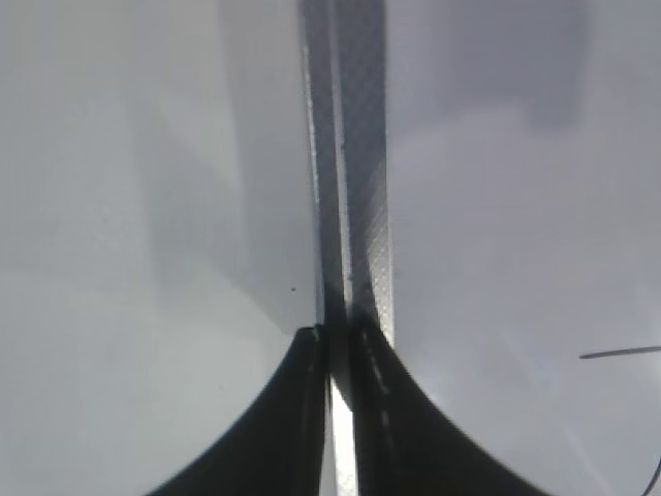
**Align with the thin black stroke at (646, 348): left or right?**
right

**The thin black stroke at (646, 348): still ahead of the fingertips after they advance 2.1 cm in the direction they face? Yes or no?**
yes

